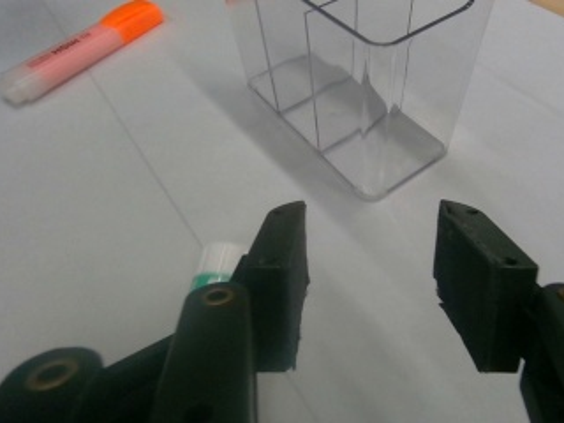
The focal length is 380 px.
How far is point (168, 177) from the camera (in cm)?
20.7
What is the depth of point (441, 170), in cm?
20.4
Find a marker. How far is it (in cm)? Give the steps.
Location: (43, 73)
Endpoints: (72, 37), (89, 66)
Size in pixels = √((89 - 72)² + (66 - 37)²) = 34 px
Real size ≈ 2.2 cm
Depth = focal length × real size / size in pixels = 380 × 2.2 / 34 = 24.6 cm
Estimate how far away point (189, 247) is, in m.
0.182
